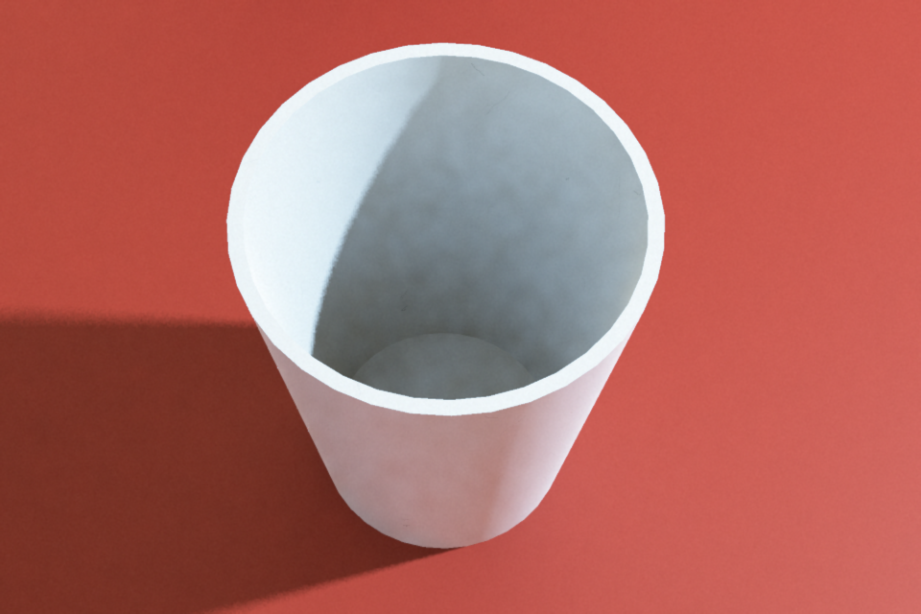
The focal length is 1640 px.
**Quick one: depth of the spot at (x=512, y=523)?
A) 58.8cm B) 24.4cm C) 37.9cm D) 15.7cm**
C)

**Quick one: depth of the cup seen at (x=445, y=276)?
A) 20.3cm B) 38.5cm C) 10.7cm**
B)

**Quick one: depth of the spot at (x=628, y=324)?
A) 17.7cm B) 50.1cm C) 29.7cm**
C)

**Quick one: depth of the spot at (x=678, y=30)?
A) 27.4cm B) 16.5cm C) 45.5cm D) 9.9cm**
C)

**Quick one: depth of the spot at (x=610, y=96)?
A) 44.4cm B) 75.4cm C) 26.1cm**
A)

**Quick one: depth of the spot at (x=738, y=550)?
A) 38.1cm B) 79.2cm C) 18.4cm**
A)

